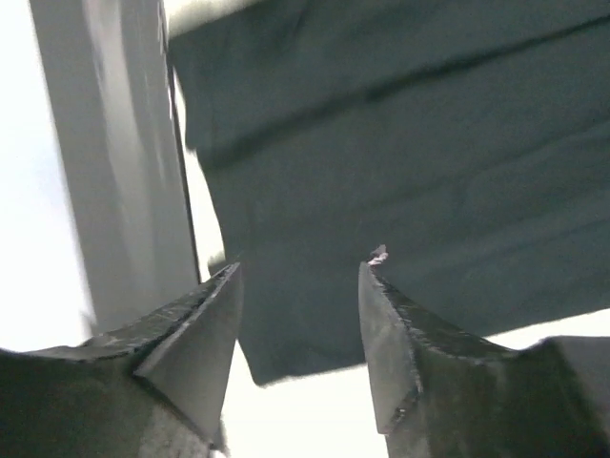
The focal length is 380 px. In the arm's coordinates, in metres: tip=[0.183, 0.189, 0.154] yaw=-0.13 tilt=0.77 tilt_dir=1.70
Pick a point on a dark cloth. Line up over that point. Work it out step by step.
Dark cloth: pixel (437, 131)
Spot straight below the gripper: (352, 226)
Offset right in the image ≈ 0.059 m
Offset up in the image ≈ 0.069 m
Image right, in the arm's axes = (cos(yaw), sin(yaw)) = (cos(-0.13), sin(-0.13)) = (0.992, -0.130)
Image up, in the arm's axes = (-sin(yaw), cos(yaw)) = (0.130, 0.992)
Move = offset right × image right + offset up × image up = 0.059 × (0.992, -0.130) + 0.069 × (0.130, 0.992) = (0.067, 0.061) m
Target = tip + move = (0.183, 0.189) + (0.067, 0.061) = (0.250, 0.250) m
Length of the move = √(0.067² + 0.061²) = 0.091 m
Lined up already (within 0.02 m)? 0.091 ≥ 0.02, so no
